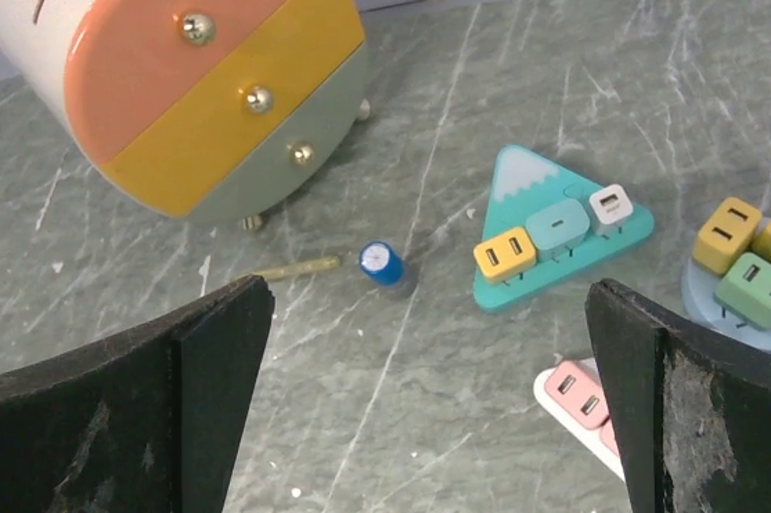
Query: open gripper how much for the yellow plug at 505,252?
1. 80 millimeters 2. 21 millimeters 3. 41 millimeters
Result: 3
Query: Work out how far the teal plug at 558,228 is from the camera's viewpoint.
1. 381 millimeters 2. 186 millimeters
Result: 1
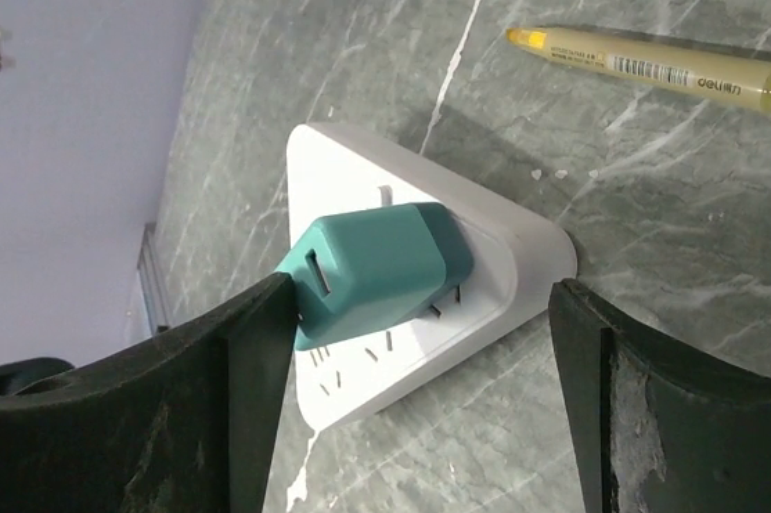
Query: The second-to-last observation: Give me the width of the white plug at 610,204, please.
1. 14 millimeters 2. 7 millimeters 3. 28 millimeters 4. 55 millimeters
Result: 3
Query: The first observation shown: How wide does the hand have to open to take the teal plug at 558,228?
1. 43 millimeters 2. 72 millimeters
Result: 1
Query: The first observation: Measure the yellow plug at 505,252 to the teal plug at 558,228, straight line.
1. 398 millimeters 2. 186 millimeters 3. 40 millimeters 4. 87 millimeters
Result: 3
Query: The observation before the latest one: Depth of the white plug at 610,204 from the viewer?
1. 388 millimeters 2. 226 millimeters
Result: 1
